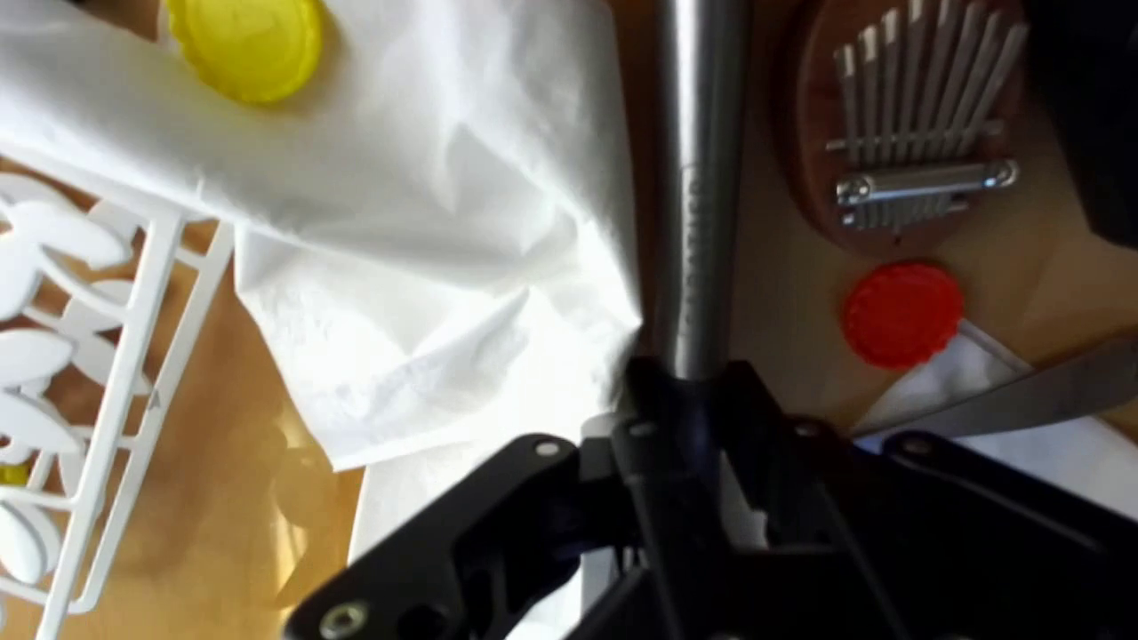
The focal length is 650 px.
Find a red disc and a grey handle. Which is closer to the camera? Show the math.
Red disc: at (902, 314), depth ≈ 18.2 cm
Grey handle: at (705, 25), depth ≈ 12.1 cm
Depths: 12.1 < 18.2
Closer to the camera: grey handle
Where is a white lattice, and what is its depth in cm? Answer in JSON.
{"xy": [53, 232], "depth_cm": 12.6}
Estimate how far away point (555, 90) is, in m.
0.12
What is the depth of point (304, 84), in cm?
13.8
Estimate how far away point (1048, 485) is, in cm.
10.8
